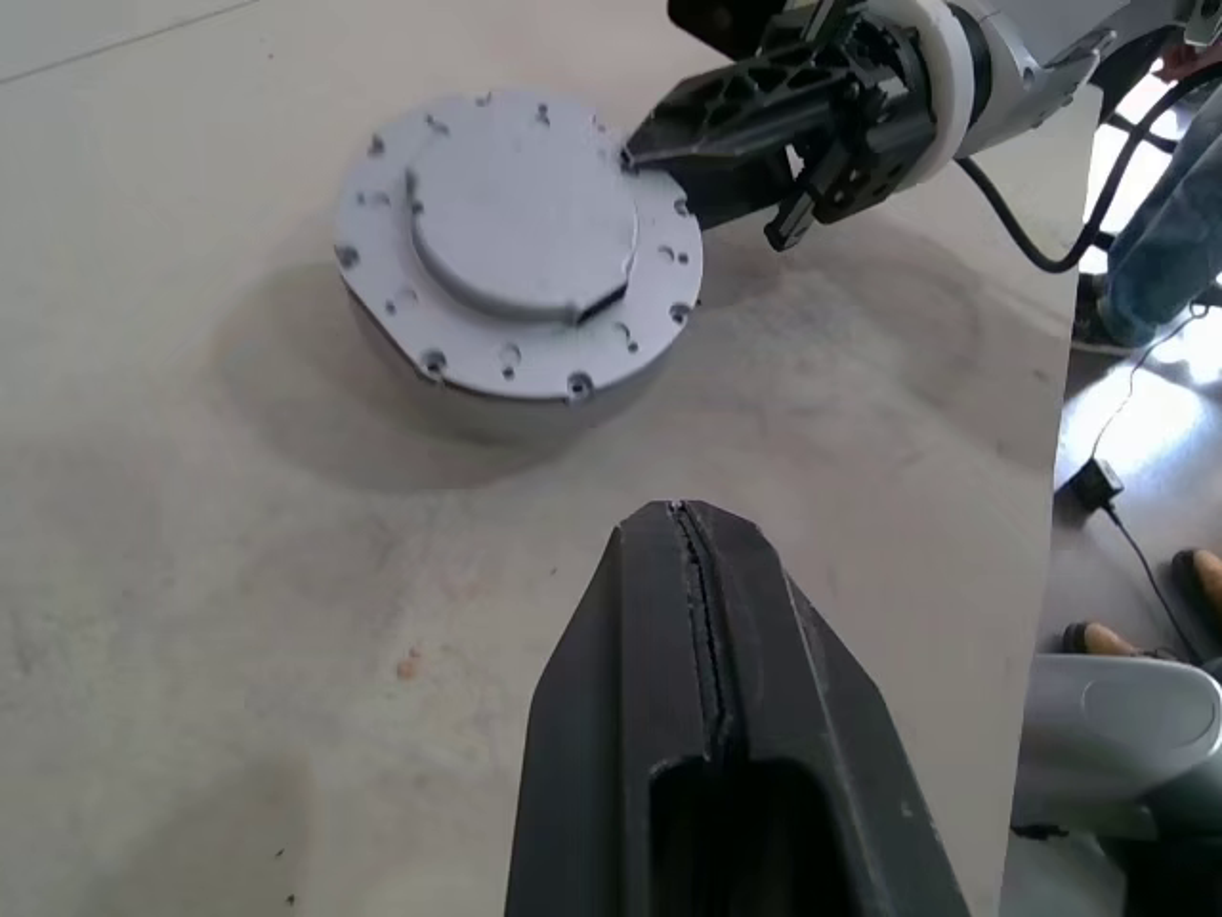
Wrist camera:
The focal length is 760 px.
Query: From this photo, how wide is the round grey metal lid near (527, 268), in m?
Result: I'd put it at 0.092 metres.
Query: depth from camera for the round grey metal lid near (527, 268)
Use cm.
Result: That's 17.9 centimetres.
